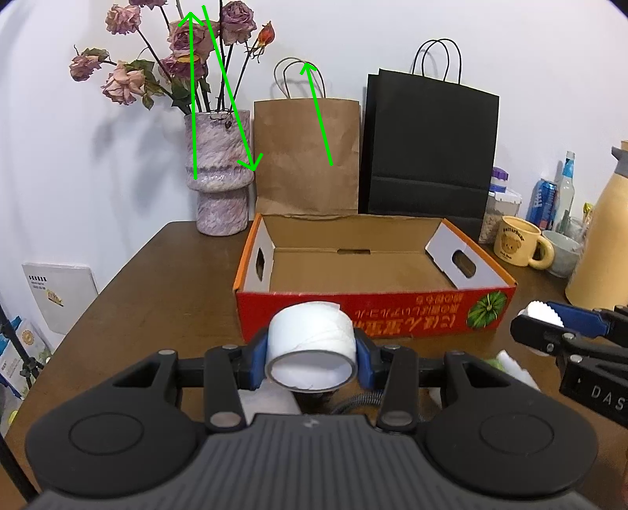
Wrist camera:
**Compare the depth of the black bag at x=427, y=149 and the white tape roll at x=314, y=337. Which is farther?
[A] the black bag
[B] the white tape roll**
[A] the black bag

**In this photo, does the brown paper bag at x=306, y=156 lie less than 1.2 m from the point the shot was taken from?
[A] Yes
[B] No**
[A] Yes

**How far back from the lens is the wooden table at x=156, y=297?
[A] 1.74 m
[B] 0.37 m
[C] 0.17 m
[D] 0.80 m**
[B] 0.37 m

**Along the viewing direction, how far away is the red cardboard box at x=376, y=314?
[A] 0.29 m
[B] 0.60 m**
[A] 0.29 m

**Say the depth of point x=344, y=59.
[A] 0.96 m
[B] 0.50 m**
[B] 0.50 m

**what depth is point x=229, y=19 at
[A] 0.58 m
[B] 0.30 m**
[B] 0.30 m

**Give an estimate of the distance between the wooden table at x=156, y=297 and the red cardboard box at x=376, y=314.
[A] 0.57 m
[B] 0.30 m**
[B] 0.30 m

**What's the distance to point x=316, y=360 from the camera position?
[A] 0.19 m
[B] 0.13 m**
[B] 0.13 m

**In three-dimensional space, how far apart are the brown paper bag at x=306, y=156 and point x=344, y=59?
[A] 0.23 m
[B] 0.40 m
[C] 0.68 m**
[A] 0.23 m

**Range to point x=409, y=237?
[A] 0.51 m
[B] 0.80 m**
[A] 0.51 m

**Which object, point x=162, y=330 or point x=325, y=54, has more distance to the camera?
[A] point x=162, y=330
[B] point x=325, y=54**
[B] point x=325, y=54

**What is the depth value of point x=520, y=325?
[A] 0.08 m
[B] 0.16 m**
[B] 0.16 m

